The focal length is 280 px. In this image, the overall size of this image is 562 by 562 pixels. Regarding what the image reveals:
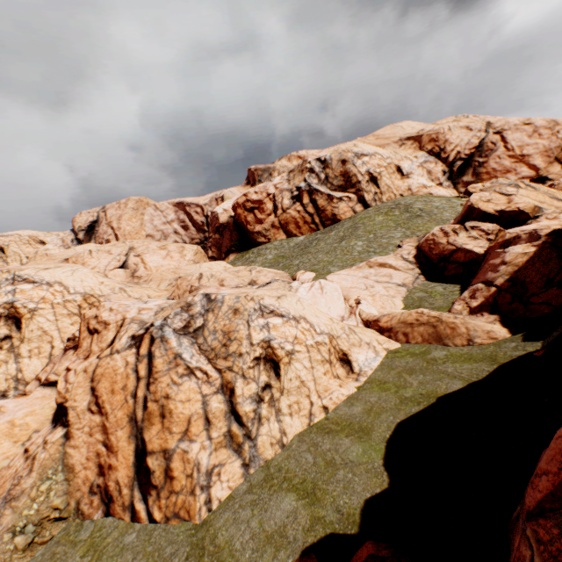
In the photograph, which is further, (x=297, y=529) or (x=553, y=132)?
(x=553, y=132)

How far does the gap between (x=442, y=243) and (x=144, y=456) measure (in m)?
25.9

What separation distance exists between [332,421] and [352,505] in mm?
3936

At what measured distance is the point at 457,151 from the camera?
58.1 m

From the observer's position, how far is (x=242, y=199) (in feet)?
185

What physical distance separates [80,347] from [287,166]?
65176mm

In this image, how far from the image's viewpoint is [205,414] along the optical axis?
11.9m

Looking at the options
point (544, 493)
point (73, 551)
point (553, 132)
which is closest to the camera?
point (544, 493)

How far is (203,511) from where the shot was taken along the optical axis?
10391 mm

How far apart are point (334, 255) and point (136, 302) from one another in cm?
2437

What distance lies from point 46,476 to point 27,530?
1.84 m

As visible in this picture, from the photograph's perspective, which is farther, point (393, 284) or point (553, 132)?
point (553, 132)

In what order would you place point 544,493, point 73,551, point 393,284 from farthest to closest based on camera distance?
point 393,284
point 73,551
point 544,493

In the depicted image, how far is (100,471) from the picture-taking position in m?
12.5

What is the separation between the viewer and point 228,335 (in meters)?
13.6

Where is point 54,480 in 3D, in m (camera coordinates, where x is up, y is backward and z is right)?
(-8.93, -12.55, -10.14)

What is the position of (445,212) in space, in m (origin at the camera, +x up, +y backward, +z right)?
(10.25, -41.78, 24.48)

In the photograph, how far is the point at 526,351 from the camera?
1191 cm

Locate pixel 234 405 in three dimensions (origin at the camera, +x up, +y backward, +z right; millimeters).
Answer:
(-5327, -12047, -1976)

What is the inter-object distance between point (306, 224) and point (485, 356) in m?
42.3

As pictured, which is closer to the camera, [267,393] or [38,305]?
[267,393]

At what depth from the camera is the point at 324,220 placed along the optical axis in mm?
51812

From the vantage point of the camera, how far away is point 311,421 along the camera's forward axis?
512 inches
